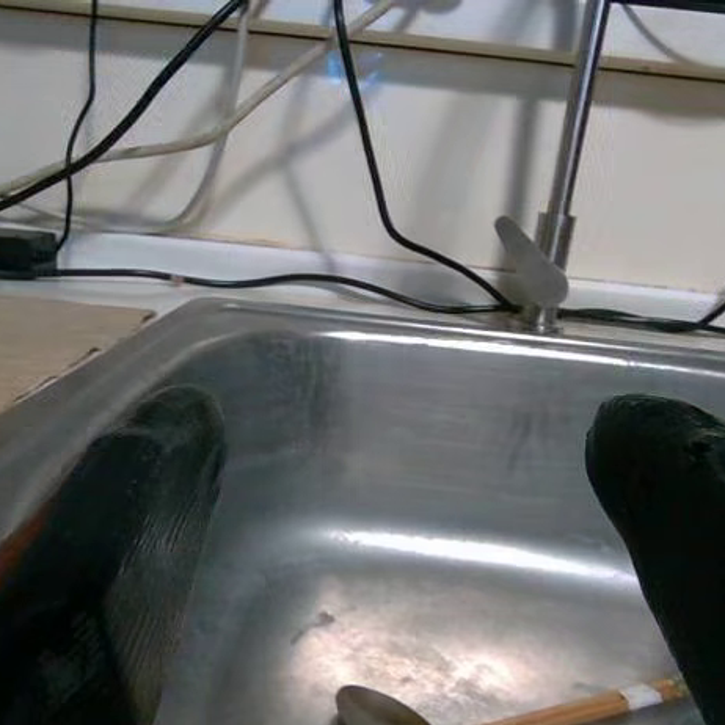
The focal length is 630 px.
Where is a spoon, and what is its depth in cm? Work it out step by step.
Location: (386, 722)
Endpoints: (338, 718), (426, 718)
Apparent size = 426 - 338 = 88 px
Real size ≈ 4.9 cm
Distance = focal length * real size / apparent size = 630 * 4.9 / 88 = 35.1 cm
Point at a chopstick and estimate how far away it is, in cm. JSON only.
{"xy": [567, 713], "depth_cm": 37.3}
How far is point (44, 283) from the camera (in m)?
0.50
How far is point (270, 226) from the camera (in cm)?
54.8
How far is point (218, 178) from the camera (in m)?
0.53
